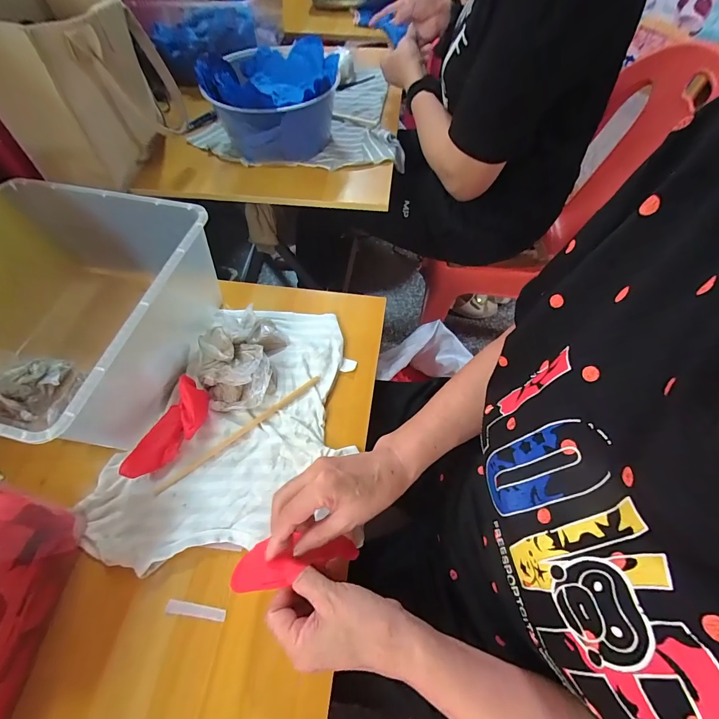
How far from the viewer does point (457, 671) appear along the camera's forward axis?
254mm

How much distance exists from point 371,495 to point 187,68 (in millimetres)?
983

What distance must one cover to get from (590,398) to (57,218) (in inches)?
26.60

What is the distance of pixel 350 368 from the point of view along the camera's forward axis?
1.566 feet

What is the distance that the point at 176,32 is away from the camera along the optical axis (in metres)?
0.764

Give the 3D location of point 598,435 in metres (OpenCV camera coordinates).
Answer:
(0.144, 0.046, 0.211)

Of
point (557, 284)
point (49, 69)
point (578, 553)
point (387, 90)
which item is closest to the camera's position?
point (578, 553)

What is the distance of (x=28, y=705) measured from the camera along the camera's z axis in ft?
1.036

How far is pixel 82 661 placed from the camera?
331mm

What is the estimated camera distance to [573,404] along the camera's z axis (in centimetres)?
22.6

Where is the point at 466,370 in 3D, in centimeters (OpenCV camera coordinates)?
(12.6, 1.3, 41.3)

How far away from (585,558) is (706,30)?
8.334 ft

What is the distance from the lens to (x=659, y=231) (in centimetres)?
19.1

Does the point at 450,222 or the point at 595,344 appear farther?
the point at 450,222

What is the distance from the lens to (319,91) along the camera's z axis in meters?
0.563

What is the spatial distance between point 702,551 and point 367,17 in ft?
4.761

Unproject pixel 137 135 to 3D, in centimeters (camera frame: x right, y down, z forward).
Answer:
(-35.9, -36.3, 56.7)

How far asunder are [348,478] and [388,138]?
62.8cm

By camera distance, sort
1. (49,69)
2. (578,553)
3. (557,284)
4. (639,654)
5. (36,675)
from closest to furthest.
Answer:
(639,654) < (578,553) < (557,284) < (36,675) < (49,69)

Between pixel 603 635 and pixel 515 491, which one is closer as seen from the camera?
pixel 603 635

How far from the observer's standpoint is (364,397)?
1.513ft

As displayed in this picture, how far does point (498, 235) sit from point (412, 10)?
475 mm

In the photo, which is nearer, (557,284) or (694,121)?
(694,121)
